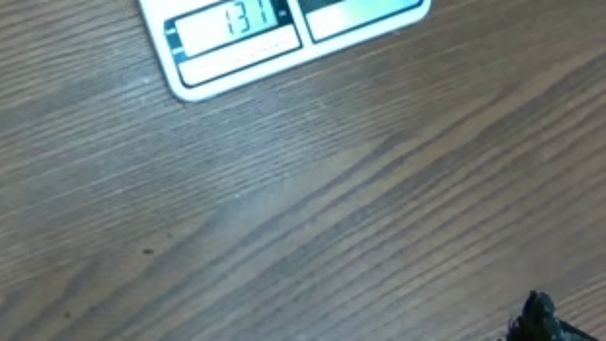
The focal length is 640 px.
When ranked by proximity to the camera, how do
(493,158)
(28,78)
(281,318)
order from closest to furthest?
1. (28,78)
2. (281,318)
3. (493,158)

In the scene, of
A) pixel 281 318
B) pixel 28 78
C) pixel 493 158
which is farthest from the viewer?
pixel 493 158

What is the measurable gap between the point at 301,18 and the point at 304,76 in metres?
0.034

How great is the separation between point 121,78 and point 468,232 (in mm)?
211

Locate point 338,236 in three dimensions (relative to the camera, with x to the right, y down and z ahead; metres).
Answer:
(0.018, 0.036, 0.357)

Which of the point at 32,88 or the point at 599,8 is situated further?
the point at 599,8

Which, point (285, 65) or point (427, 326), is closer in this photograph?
point (285, 65)

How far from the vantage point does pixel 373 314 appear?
1.181ft

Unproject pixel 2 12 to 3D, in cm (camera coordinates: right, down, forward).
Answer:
(-16.2, -8.5, 32.0)

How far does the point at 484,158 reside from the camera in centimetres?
37.5

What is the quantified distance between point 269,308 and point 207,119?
0.107 m

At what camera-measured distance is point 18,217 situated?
1.052 ft

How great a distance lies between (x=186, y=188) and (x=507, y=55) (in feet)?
0.656

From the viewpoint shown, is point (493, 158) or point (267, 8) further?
point (493, 158)

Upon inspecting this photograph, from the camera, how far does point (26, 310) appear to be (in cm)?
32.1

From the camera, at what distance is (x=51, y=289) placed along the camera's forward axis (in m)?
0.324

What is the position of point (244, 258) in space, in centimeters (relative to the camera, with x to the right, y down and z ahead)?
(-3.3, 4.7, 34.6)

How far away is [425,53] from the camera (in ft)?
1.211

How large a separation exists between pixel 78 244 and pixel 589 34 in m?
0.316

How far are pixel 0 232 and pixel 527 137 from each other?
0.297 metres

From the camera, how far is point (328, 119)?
1.170ft

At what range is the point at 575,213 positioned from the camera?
15.20 inches

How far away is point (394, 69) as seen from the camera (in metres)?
0.365
